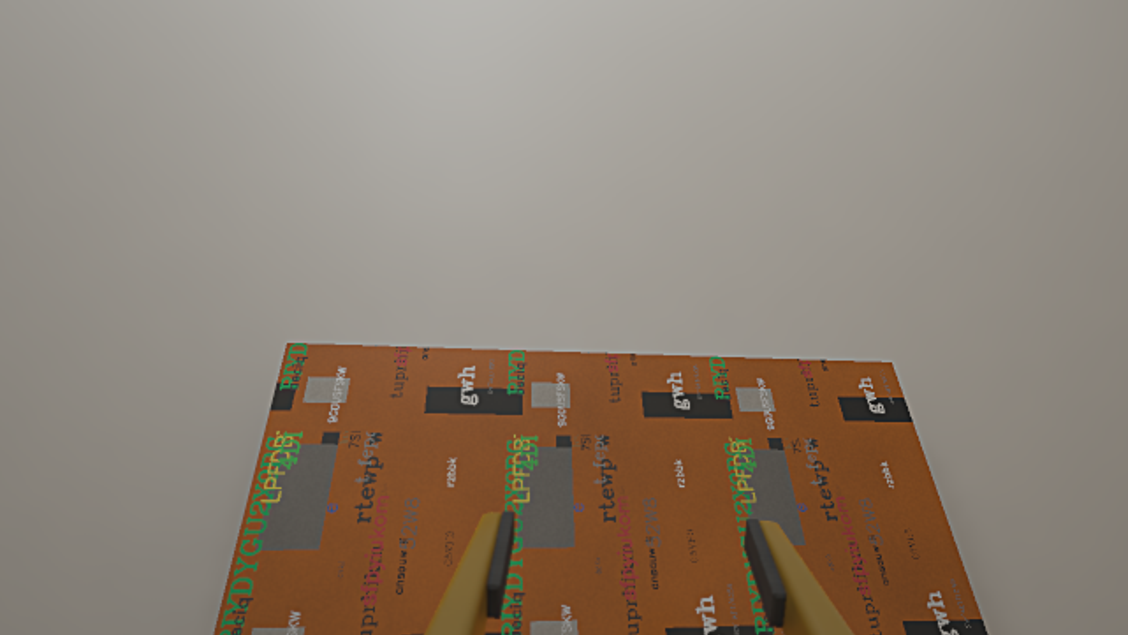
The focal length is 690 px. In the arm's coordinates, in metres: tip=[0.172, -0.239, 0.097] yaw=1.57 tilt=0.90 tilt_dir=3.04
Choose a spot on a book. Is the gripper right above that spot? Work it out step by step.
Book: at (592, 537)
Spot straight below the gripper: (598, 574)
Offset right in the image ≈ -0.002 m
Offset up in the image ≈ 0.009 m
Image right, in the arm's axes = (cos(yaw), sin(yaw)) = (cos(1.57), sin(1.57)) = (0.001, 1.000)
Image up, in the arm's axes = (-sin(yaw), cos(yaw)) = (-1.000, 0.001)
Move = offset right × image right + offset up × image up = -0.002 × (0.001, 1.000) + 0.009 × (-1.000, 0.001) = (-0.009, -0.002) m
Goal = tip + move = (0.172, -0.239) + (-0.009, -0.002) = (0.163, -0.241) m
Length of the move = √((-0.009)² + (-0.002)²) = 0.009 m
Lined up (within 0.02 m)? 0.009 < 0.02, so yes
